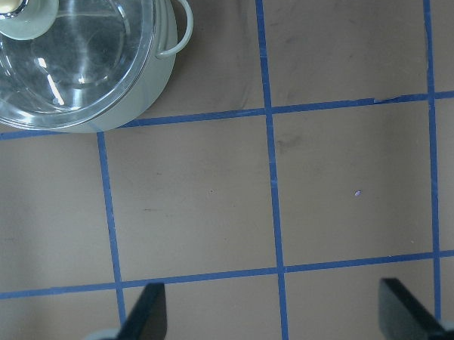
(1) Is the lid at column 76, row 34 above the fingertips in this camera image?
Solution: yes
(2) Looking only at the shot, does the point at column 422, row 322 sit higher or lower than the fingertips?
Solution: lower
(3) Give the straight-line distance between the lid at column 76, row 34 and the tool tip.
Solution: 407mm
